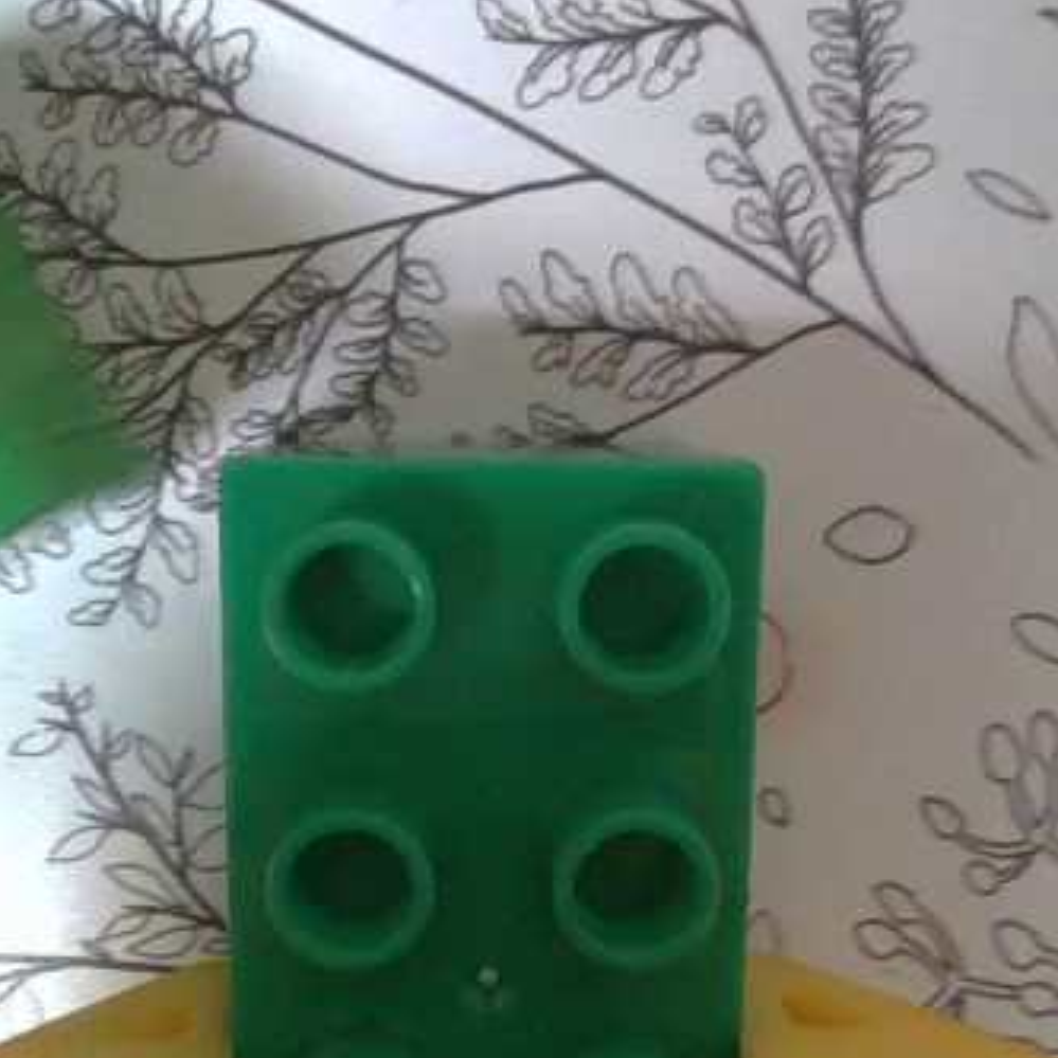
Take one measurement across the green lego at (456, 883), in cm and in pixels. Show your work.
Physical span ≈ 3.0 cm
Endpoints: (230, 883), (745, 883)
Span in the image = 745 − 230 = 515 px
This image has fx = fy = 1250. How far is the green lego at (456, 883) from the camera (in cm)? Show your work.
Depth = focal length × physical span / span in the image = 1250 × 3.0 / 515 = 7.3 cm
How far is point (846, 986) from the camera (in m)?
0.083
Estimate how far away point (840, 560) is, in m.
0.092
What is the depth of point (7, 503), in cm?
6.3
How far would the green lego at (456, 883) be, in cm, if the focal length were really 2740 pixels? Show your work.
Depth = focal length × physical span / span in the image = 2740 × 3.0 / 515 = 16.0 cm
